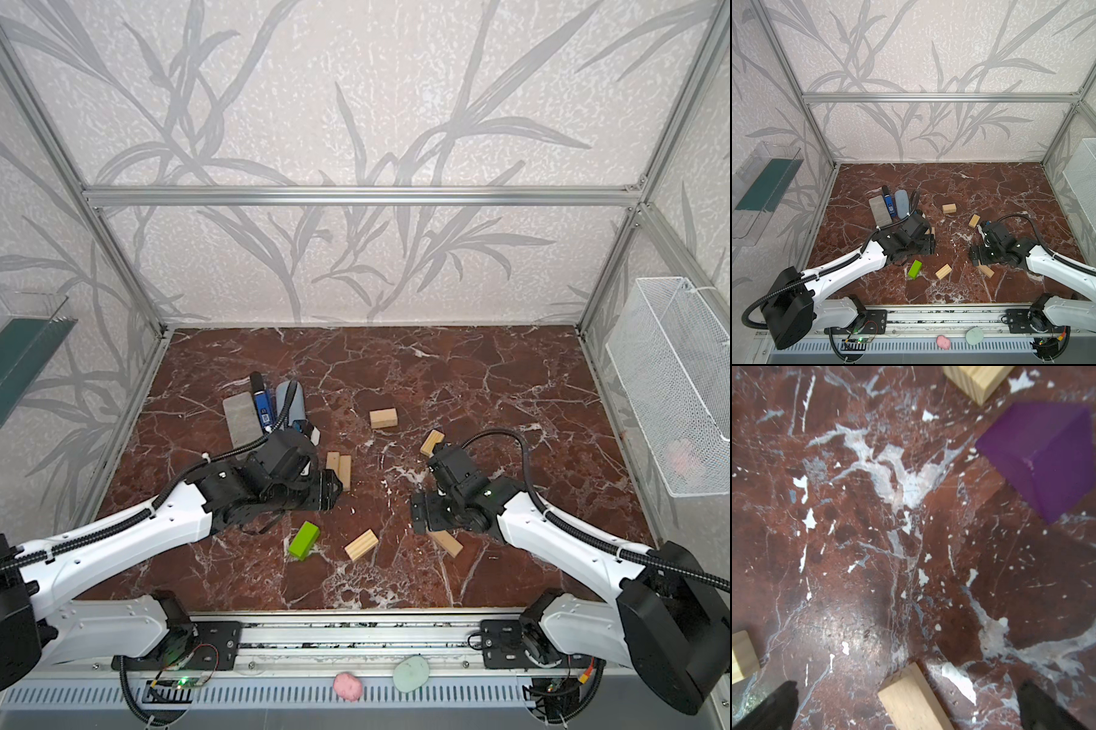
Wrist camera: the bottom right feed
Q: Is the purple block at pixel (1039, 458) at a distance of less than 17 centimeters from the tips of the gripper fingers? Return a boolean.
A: true
